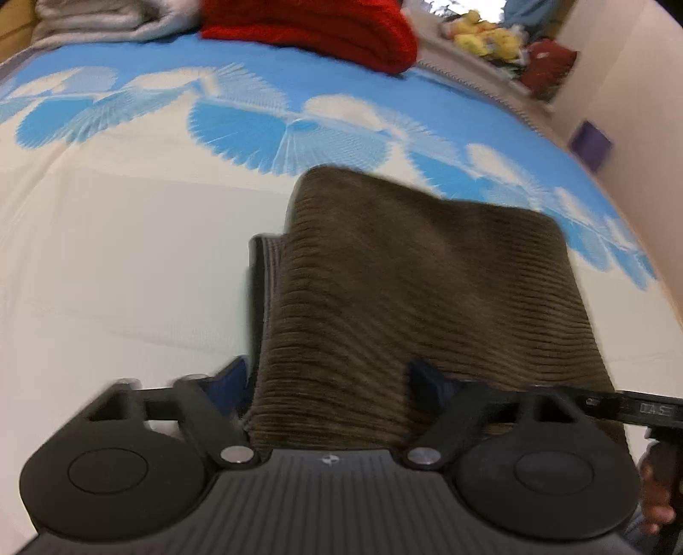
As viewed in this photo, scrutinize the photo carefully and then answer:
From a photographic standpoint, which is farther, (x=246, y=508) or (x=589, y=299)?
(x=589, y=299)

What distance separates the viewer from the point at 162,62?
1.436ft

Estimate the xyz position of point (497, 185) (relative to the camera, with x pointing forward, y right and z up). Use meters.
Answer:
(0.490, 0.287, 0.175)

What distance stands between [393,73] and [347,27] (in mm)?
200

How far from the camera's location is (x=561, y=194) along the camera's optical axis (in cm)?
65.8

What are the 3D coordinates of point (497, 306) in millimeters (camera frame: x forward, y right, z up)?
(203, 115, -15)

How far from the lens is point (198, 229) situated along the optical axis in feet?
0.778

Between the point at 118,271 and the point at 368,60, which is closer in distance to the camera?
the point at 118,271

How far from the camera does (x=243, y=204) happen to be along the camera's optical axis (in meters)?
0.270

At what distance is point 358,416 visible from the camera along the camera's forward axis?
12.1 centimetres

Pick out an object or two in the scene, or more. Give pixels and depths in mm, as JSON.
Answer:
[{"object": "folded brown pants", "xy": [409, 290], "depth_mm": 172}, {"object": "bed", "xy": [106, 255], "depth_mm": 193}]

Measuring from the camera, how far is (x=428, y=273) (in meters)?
0.186

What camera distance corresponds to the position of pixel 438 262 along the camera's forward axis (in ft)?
0.644

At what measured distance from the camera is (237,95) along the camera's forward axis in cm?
40.0

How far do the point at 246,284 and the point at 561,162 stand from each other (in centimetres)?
122.3

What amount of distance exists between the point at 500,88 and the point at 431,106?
95.3 centimetres

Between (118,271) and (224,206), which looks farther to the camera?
(224,206)

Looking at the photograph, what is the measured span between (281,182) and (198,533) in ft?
0.998
